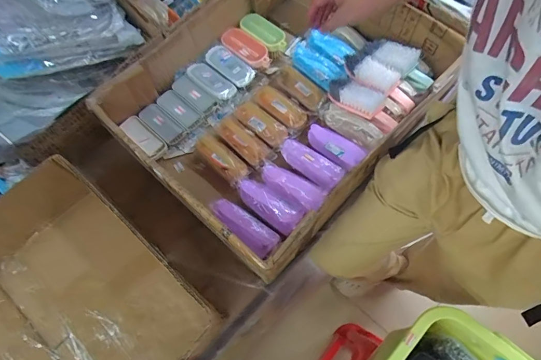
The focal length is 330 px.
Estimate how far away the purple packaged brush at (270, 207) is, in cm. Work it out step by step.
Edges: (236, 184), (295, 226)
True span parallel to the image plane ≈ 13.8 cm
Span in the image = √((295 - 236)² + (226 - 184)²) = 72 px
Distance from the camera = focal length · true span / span in the image = 330 · 13.8 / 72 = 63.2 cm
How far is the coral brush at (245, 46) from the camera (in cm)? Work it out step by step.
Edges: (224, 32), (269, 65)
True span parallel to the image plane ≈ 13.1 cm
Span in the image = √((269 - 224)² + (65 - 32)²) = 56 px
Distance from the camera = focal length · true span / span in the image = 330 · 13.1 / 56 = 77.2 cm
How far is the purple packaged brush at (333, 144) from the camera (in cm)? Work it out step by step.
Edges: (308, 130), (360, 162)
True span parallel to the image plane ≈ 12.4 cm
Span in the image = √((360 - 308)² + (162 - 130)²) = 61 px
Distance from the camera = focal length · true span / span in the image = 330 · 12.4 / 61 = 67.1 cm
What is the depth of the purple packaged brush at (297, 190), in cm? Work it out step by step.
Edges: (260, 169), (320, 205)
True span parallel to the image plane ≈ 13.5 cm
Span in the image = √((320 - 260)² + (205 - 169)²) = 70 px
Distance from the camera = focal length · true span / span in the image = 330 · 13.5 / 70 = 63.6 cm
